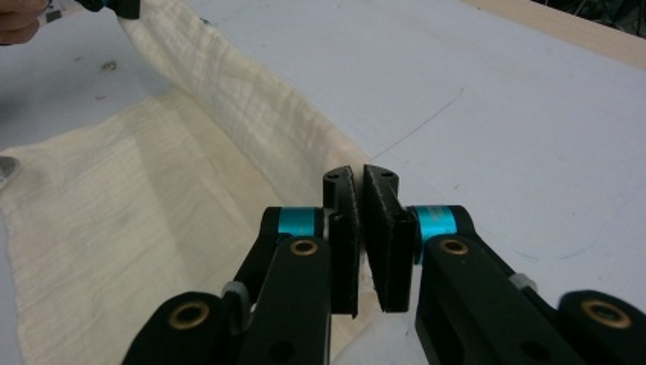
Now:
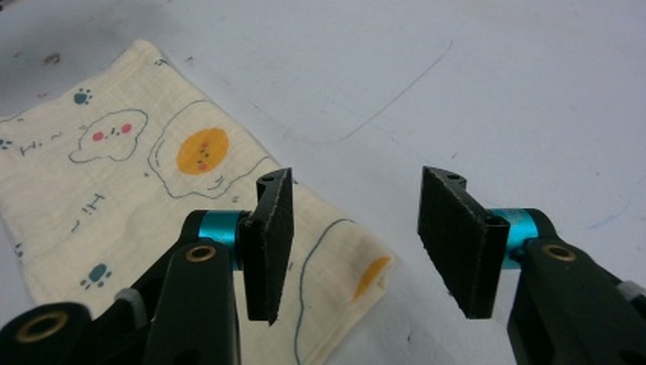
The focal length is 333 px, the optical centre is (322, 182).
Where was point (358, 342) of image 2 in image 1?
[365, 333]
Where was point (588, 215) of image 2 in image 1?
[563, 247]
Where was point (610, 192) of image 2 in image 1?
[582, 230]
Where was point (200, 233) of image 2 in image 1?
on the gripper
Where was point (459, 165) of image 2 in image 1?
[460, 195]
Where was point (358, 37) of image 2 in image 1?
[382, 75]
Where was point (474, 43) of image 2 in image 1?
[482, 92]
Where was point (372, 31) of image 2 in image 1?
[394, 71]
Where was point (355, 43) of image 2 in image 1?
[379, 81]
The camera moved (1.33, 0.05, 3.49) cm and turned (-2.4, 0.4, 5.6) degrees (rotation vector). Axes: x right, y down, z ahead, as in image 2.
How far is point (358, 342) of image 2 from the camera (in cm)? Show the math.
Match in image 1: (365, 333)
Lens distortion: small
Corrected for the turn = (365, 333) rotated by (2.4, -0.4, -5.6) degrees = (375, 312)
Shift in y = 312 - 342 = -30 px
Pixels from centre = 312 - 182 = 130 px
Depth = (focal length * move down - pixels from centre * move ahead) / shift = (333 * 0.05 - 130 * 3.49) / (-30) = (16.65 - 453.7) / (-30) = -437.05 / (-30) = 14.6 cm
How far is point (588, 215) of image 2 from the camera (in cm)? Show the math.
Match in image 1: (563, 247)
Lens distortion: small
Corrected for the turn = (563, 247) rotated by (2.4, -0.4, -5.6) degrees = (563, 209)
Shift in x = 563 - 588 = -25 px
Pixels from centre = 563 - 322 = 241 px
Depth = (focal length * move right - pixels from centre * move ahead) / shift = (333 * 1.33 - 241 * 3.49) / (-25) = (442.89 - 841.09) / (-25) = -398.2 / (-25) = 15.9 cm
